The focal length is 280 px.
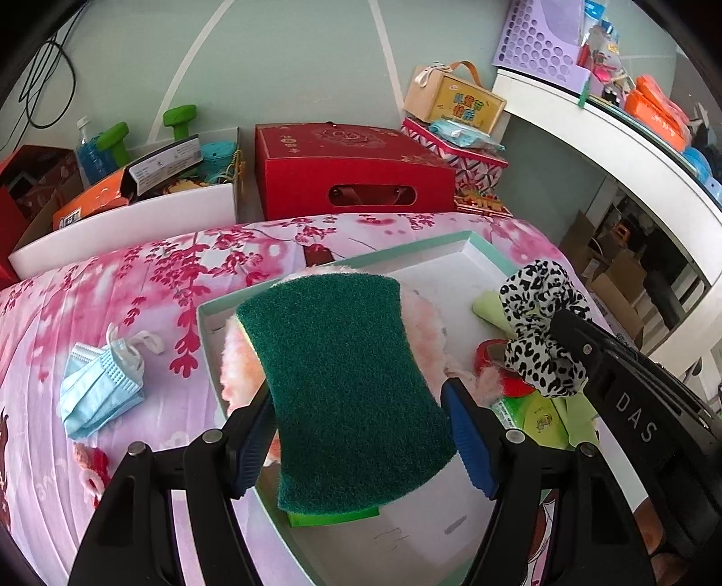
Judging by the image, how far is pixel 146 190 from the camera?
0.776 ft

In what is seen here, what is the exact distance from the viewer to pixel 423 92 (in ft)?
1.454

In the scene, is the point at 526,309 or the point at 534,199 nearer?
the point at 526,309

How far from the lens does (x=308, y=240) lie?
27.5 centimetres

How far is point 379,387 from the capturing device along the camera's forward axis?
0.327ft

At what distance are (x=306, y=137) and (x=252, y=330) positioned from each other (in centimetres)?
42.3

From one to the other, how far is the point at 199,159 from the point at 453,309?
42.8cm

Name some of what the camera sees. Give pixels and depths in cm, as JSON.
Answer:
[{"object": "green packet", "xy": [533, 414], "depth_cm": 15.7}, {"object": "green sponge", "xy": [347, 383], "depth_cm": 9.8}, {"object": "tray", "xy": [485, 257], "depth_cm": 28.8}, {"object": "bedspread", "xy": [135, 280], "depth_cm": 20.2}, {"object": "red tape roll", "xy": [489, 355], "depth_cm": 18.9}]

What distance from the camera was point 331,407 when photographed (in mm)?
93

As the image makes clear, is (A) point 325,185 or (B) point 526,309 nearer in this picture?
(B) point 526,309

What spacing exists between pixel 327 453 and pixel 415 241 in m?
0.217

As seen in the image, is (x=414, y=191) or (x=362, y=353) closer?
(x=362, y=353)

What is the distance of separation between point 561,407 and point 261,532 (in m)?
0.220

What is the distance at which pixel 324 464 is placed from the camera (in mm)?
82

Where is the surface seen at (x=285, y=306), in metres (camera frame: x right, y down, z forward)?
(-0.030, -0.002, 0.109)

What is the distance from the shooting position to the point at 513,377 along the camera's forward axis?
16.3 centimetres

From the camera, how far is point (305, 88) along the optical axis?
427 mm

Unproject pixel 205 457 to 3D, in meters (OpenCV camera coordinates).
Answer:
(-0.044, 0.042, 0.061)
